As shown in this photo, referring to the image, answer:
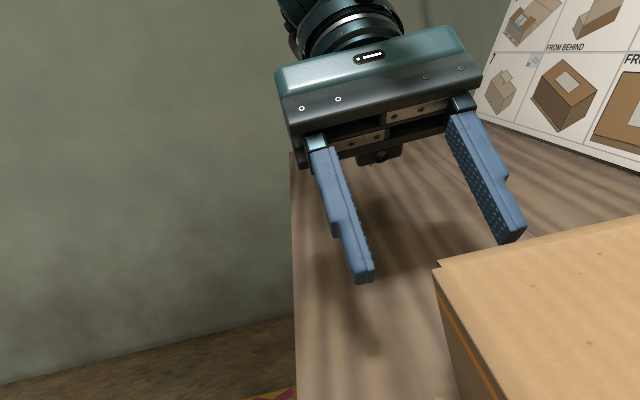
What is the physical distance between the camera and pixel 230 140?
152.7 cm

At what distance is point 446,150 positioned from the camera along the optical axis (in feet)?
1.77

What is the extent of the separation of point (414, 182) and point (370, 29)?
0.762ft

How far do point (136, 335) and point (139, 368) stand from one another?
0.462ft

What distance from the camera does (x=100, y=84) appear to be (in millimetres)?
1437

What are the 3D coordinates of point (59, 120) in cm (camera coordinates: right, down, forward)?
(-87.7, -26.8, 146.3)

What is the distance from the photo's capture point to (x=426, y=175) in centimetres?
47.0

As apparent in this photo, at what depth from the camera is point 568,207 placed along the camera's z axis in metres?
0.33

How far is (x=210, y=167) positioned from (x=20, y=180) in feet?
2.16

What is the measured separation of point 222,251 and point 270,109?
1.870ft

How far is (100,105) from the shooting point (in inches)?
57.39

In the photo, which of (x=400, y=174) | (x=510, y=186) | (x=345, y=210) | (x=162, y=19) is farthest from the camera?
(x=162, y=19)

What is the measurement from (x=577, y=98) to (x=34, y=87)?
61.93 inches

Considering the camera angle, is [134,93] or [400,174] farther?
[134,93]

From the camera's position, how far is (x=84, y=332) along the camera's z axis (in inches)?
67.97

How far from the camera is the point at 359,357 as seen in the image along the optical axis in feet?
0.75

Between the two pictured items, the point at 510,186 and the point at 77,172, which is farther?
the point at 77,172

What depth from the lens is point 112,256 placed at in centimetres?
163.3

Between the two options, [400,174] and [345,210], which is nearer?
[345,210]

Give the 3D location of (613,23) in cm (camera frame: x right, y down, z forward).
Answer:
(28.1, -16.9, 41.6)

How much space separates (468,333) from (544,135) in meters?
0.41

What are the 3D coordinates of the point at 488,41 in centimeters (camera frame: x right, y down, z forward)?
(41.1, -38.6, 105.9)

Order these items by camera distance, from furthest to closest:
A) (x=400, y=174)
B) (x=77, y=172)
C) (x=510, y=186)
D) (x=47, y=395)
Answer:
1. (x=47, y=395)
2. (x=77, y=172)
3. (x=400, y=174)
4. (x=510, y=186)
